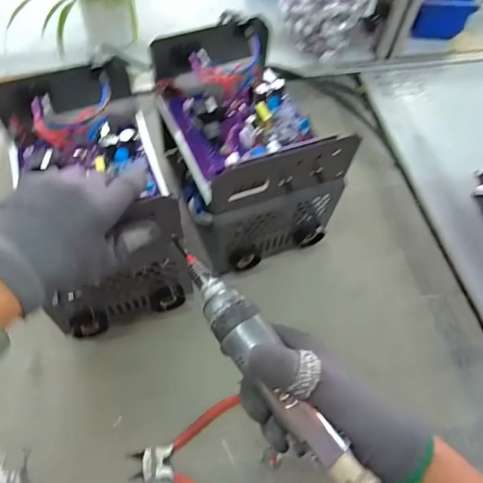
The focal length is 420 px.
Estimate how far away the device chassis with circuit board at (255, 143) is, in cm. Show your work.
Endpoints: (222, 13), (311, 245)
Actual size ≈ 29.9 cm
Apparent size = √((311 - 222)² + (245 - 13)²) = 248 px
Depth = focal length · actual size / apparent size = 420 · 29.9 / 248 = 50.6 cm
